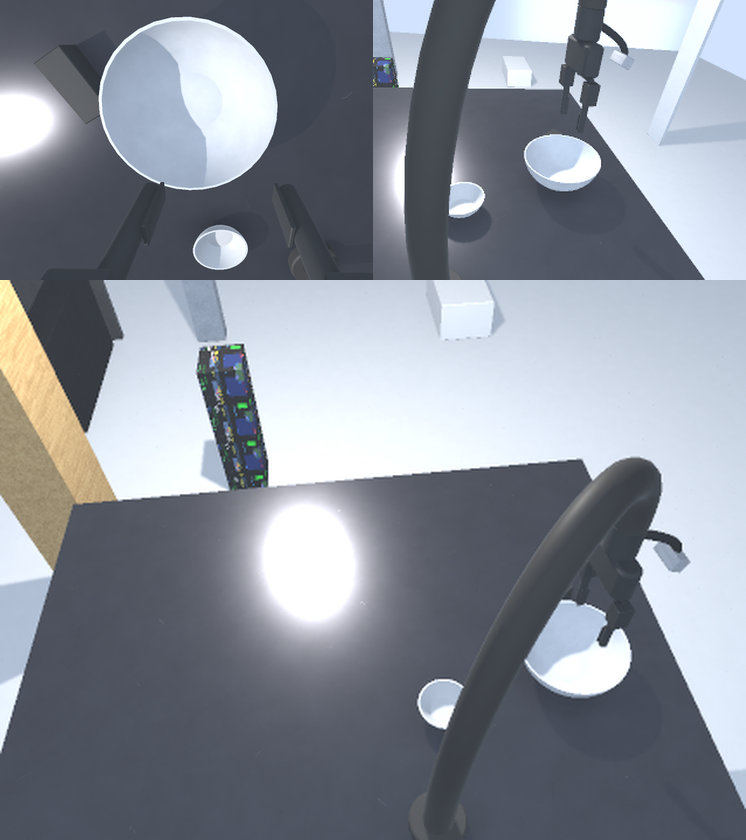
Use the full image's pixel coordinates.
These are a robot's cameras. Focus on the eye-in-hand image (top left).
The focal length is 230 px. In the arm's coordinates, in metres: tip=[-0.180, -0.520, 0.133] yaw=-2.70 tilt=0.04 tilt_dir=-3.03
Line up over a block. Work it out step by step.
Block: pixel (73, 79)
Where the gripper would land: (214, 111)
Error right in the image ≈ -0.161 m
Error up in the image ≈ 0.047 m
Image right, in the arm's axes = (cos(yaw), sin(yaw)) = (cos(-2.70), sin(-2.70)) = (-0.904, -0.427)
Image up, in the arm's axes = (-sin(yaw), cos(yaw)) = (0.427, -0.904)
Move = error right × image right + error up × image up = -0.161 × (-0.904, -0.427) + 0.047 × (0.427, -0.904) = (0.166, 0.026) m
Goal = tip + move = (-0.180, -0.520) + (0.166, 0.026) = (-0.014, -0.494) m
Length of the move = √(0.166² + 0.026²) = 0.168 m
Lined up before moving (within 0.02 m)? 0.168 ≥ 0.02, so no
